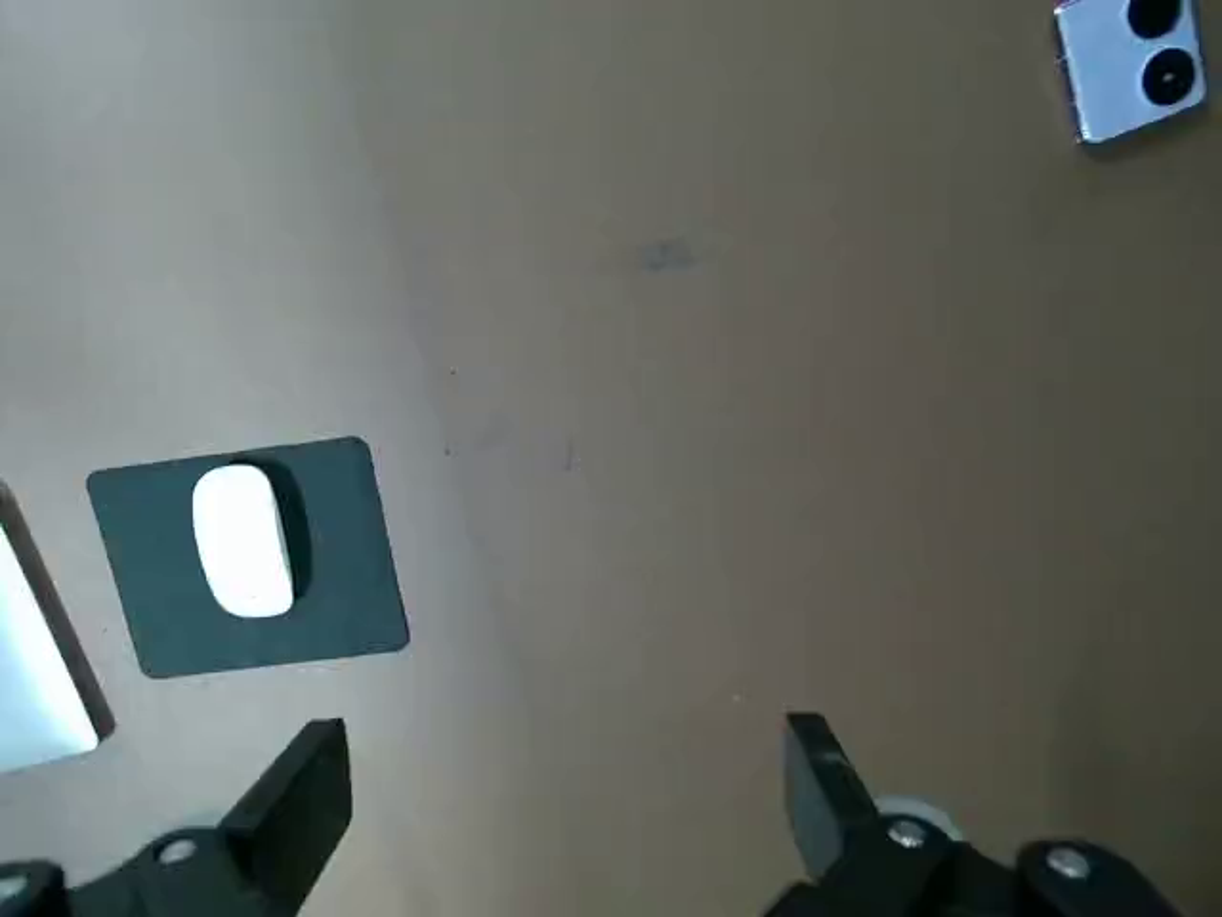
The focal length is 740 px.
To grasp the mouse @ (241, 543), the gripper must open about 6.4cm.
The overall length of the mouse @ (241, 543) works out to 11.0cm.
